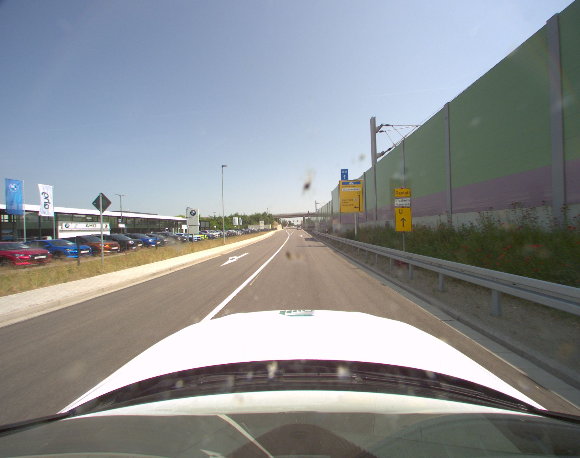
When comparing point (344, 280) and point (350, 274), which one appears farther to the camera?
point (350, 274)

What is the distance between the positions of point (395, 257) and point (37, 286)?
10820mm

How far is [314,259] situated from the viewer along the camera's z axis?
10.9 m

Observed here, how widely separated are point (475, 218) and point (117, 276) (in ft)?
42.4

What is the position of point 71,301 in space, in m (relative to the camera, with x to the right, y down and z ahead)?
(-5.47, 1.78, 5.33)

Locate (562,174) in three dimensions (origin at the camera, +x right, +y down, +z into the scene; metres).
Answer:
(6.43, -1.27, 5.20)

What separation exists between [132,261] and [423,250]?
12.4 m

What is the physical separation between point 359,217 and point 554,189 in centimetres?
1726

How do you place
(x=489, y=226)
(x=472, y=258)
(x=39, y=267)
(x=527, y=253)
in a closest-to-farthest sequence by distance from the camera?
1. (x=527, y=253)
2. (x=489, y=226)
3. (x=472, y=258)
4. (x=39, y=267)

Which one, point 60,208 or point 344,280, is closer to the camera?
point 344,280

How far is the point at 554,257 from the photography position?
165 inches

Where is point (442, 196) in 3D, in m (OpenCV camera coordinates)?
(6.49, -1.33, 9.51)

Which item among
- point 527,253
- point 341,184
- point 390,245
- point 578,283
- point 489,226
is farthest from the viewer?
point 341,184

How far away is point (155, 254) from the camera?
11931mm

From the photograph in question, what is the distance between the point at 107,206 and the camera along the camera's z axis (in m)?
8.57

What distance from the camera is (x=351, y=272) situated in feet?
25.1

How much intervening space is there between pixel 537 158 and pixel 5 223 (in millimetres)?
63373

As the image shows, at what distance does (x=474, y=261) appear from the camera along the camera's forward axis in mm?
5724

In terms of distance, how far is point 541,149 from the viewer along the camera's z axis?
5.65m

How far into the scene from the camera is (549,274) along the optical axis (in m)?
4.17

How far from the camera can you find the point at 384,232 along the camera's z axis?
42.8ft

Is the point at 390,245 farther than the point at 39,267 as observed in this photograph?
Yes

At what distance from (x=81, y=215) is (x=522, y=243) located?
6130 centimetres
